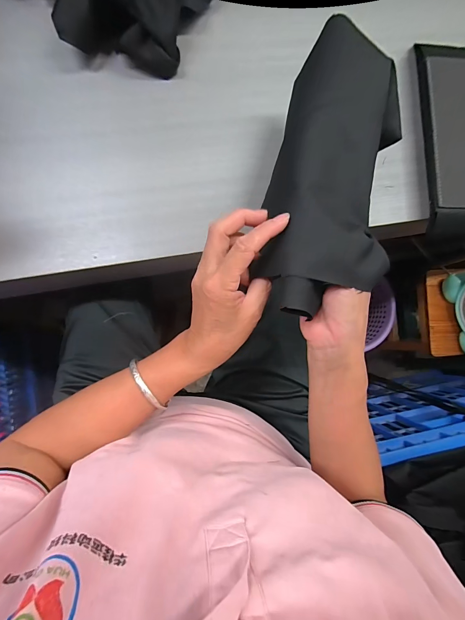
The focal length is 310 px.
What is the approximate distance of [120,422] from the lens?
31.8cm

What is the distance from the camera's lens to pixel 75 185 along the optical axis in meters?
0.407

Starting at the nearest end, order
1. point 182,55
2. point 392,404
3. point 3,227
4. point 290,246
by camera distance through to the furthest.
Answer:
1. point 290,246
2. point 3,227
3. point 182,55
4. point 392,404

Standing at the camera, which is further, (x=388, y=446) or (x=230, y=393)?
(x=388, y=446)

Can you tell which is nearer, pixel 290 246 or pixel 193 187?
pixel 290 246

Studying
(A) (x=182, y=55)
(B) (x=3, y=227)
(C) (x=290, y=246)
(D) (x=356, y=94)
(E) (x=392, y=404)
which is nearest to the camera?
(C) (x=290, y=246)

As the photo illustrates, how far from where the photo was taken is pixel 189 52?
1.435 feet

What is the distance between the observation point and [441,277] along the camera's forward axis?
0.810 meters

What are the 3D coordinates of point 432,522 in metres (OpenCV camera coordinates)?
(0.366, 0.389, 0.575)

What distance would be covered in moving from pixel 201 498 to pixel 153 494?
0.038 m

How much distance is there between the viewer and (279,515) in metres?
0.238

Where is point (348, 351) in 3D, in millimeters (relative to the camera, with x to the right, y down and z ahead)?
(111, 39, 300)

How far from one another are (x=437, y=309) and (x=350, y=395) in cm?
63.8

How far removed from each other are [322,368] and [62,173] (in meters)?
0.398

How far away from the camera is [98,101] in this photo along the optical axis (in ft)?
1.346

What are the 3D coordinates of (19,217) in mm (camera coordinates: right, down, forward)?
(-265, -115, 392)

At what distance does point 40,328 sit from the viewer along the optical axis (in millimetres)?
831

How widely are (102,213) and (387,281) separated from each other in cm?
82.4

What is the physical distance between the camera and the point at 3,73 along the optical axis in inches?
15.62

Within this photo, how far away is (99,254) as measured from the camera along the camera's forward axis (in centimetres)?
40.6

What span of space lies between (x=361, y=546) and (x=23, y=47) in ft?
2.119

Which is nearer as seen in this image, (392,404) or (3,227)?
(3,227)

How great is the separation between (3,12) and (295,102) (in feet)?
1.306
